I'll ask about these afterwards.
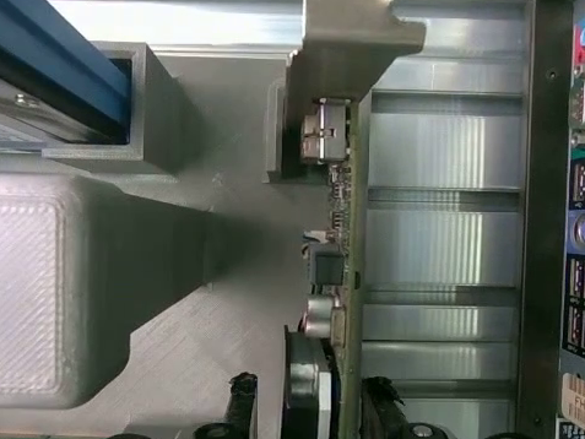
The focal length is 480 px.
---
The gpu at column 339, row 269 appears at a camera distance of 0.122 m.
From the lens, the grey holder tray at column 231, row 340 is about 0.195 m away.
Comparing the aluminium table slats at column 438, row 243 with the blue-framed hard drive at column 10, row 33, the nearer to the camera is the blue-framed hard drive.
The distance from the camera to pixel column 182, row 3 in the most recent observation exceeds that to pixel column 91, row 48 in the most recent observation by 0.072 m.
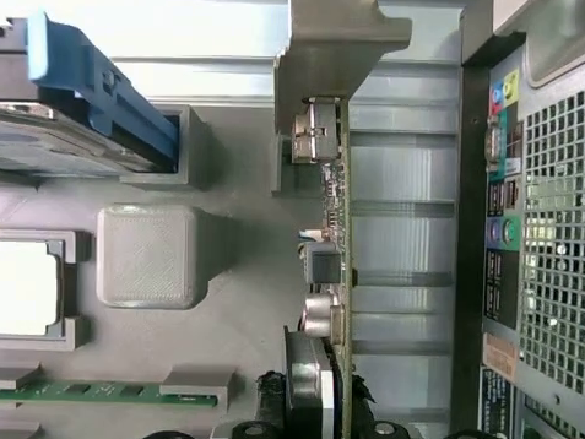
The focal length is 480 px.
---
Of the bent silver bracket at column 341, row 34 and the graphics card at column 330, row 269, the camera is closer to the bent silver bracket.
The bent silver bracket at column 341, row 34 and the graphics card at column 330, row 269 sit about 0.062 m from each other.
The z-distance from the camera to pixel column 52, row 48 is 0.112 m.
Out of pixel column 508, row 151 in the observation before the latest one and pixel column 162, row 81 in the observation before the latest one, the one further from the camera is pixel column 508, row 151 in the observation before the latest one.
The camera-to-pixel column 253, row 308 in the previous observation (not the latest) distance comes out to 0.195 m.
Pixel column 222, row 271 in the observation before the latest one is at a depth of 0.195 m.
